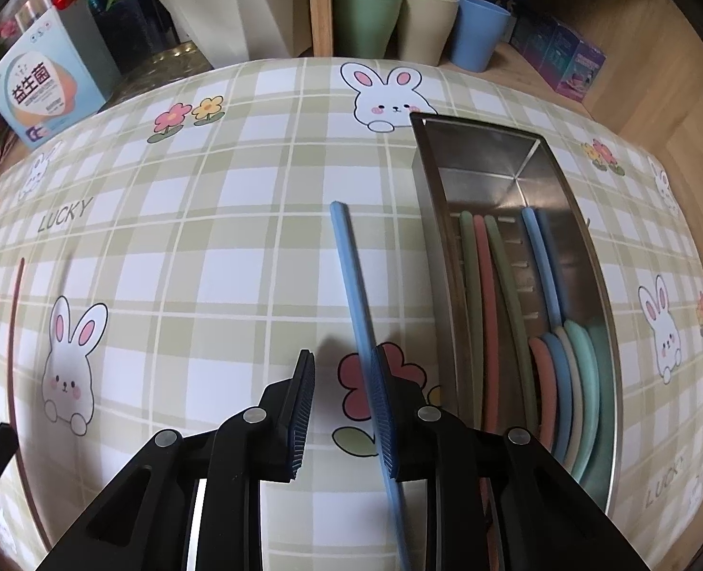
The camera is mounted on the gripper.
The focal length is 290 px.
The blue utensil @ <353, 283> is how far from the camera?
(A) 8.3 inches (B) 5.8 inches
(B)
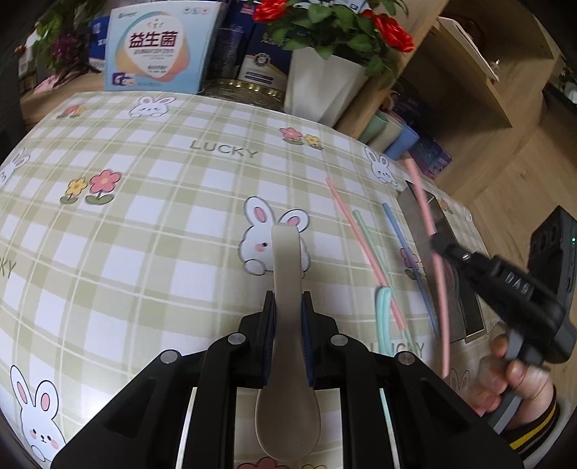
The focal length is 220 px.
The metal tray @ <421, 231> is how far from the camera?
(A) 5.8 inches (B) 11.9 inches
(B)
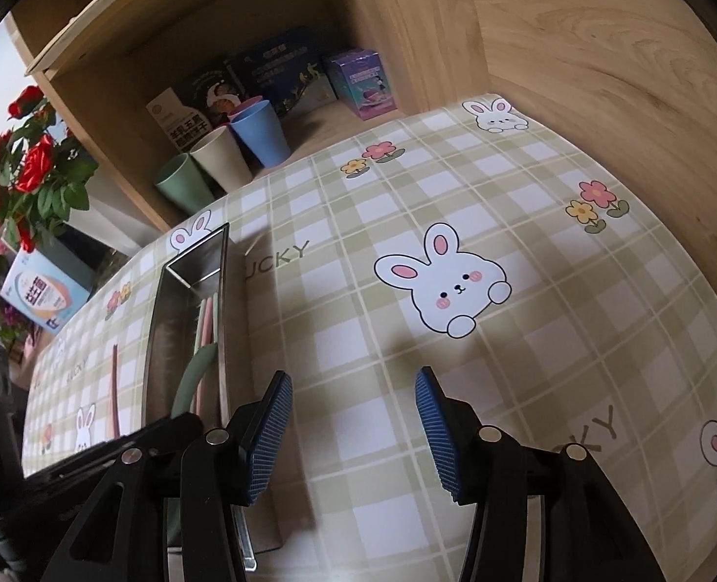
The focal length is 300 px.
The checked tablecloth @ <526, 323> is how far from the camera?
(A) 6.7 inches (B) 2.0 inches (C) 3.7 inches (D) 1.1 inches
(A)
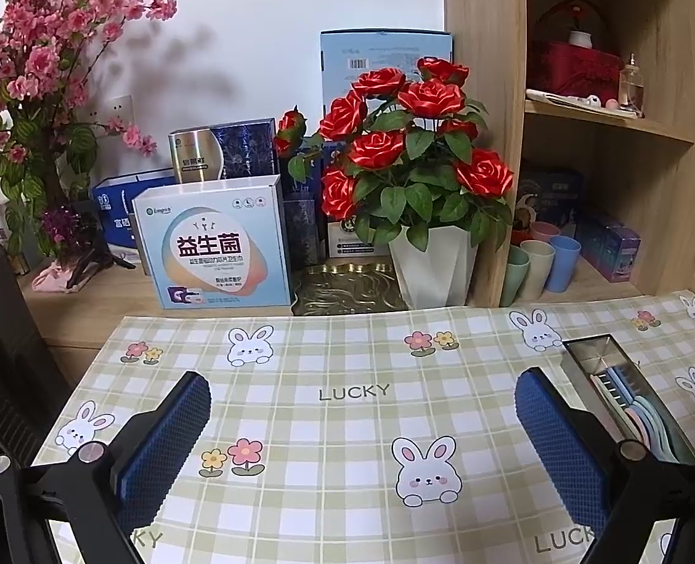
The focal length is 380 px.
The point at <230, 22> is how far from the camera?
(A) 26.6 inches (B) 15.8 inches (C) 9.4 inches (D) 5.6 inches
(A)
